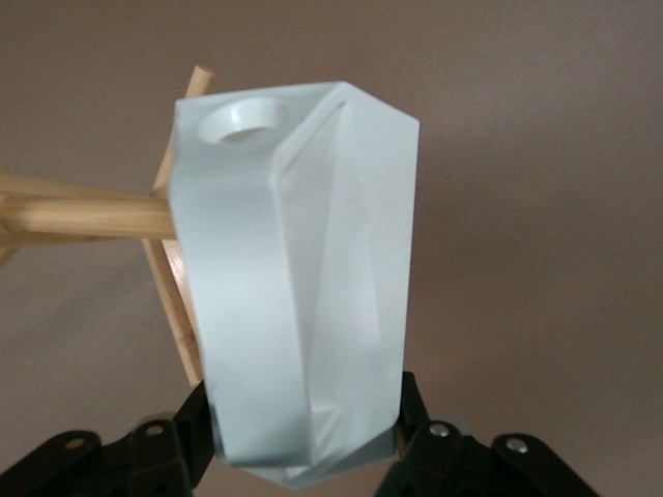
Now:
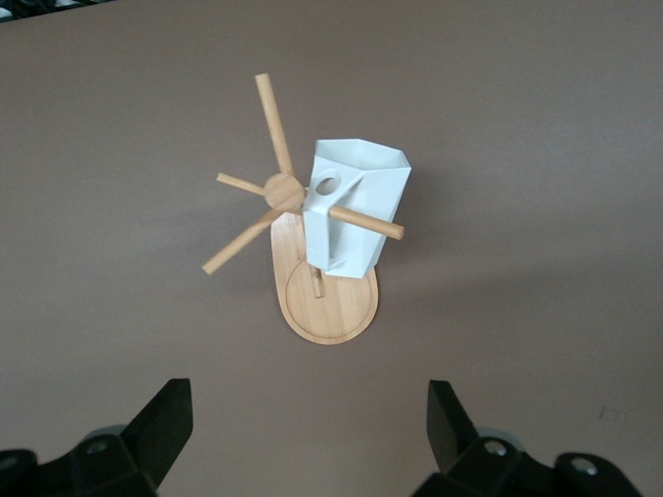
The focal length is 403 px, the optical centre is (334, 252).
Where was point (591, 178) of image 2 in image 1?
[597, 58]
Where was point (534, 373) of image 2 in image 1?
[593, 358]
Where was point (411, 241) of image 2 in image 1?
hidden
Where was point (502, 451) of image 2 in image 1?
on the gripper
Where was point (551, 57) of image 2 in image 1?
out of view
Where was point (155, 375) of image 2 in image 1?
out of view
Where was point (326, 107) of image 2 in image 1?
[186, 61]
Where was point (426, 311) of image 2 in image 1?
[417, 316]
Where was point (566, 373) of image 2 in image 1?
[638, 345]
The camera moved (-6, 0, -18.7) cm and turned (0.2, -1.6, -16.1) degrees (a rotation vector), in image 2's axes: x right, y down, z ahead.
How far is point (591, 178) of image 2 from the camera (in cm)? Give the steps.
Match in image 1: (597, 58)
Lens distortion: small
With the camera's turn undone = (597, 58) rotated by (-0.2, 1.6, 16.1) degrees = (657, 139)
Disparity in x = 657 − 591 = 66 px
Pixels from centre = 657 − 334 = 323 px
Depth = (focal length × move right − pixels from centre × move ahead) / disparity = (403 × (-6) − 323 × (-18.7)) / 66 = (-2418 − (-6040.1)) / 66 = 3622.1 / 66 = 54.9 cm
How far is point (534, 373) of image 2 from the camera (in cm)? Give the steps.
Match in image 1: (593, 358)
Lens distortion: small
With the camera's turn undone = (593, 358) rotated by (-0.2, 1.6, 16.1) degrees = (569, 432)
Disparity in y = 432 − 373 = 59 px
Pixels from centre = 432 − 252 = 180 px
Depth = (focal length × move down − pixels from centre × move ahead) / disparity = (403 × 0 − 180 × (-18.7)) / 59 = (0 − (-3366)) / 59 = 3366 / 59 = 57.1 cm
